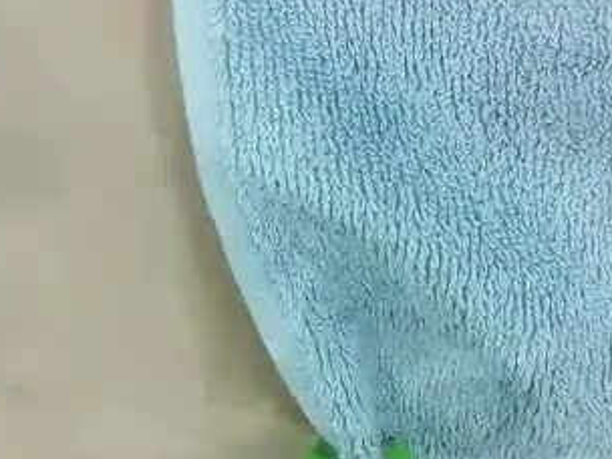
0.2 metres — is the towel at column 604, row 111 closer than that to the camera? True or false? True.
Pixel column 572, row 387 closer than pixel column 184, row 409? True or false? True.
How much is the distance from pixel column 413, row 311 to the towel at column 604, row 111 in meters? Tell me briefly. It comes to 0.048 metres.
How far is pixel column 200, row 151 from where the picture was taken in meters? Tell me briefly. I'd say 0.125 metres.
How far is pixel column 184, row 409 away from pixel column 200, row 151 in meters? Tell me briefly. Just about 0.058 metres.
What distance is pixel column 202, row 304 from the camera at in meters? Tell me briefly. 0.142 metres.
